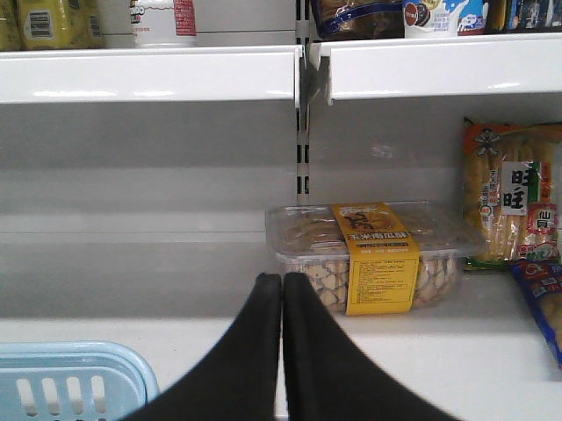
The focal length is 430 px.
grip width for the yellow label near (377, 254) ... 72 millimeters
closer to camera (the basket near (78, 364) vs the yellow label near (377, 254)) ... the basket
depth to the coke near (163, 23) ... 344 millimeters
